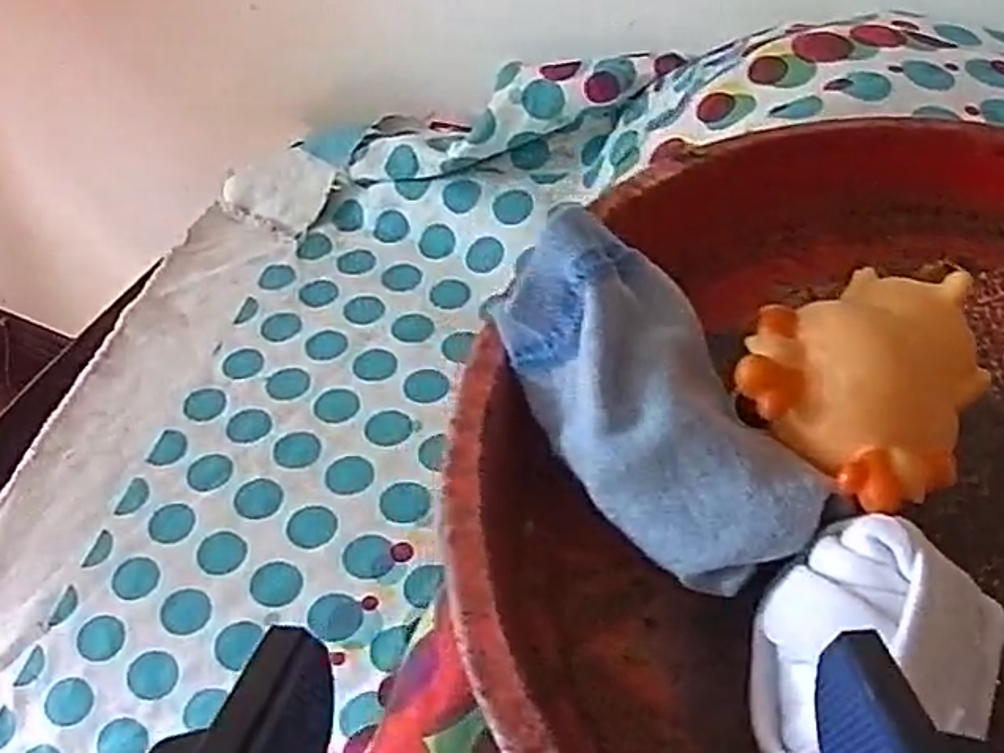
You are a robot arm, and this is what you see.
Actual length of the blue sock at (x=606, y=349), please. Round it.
around 0.08 m
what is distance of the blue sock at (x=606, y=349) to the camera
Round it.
around 0.21 m
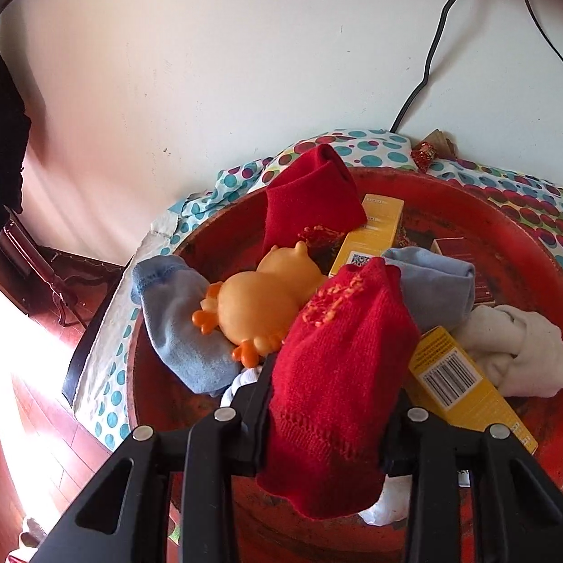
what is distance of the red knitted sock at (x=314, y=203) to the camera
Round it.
around 0.16 m
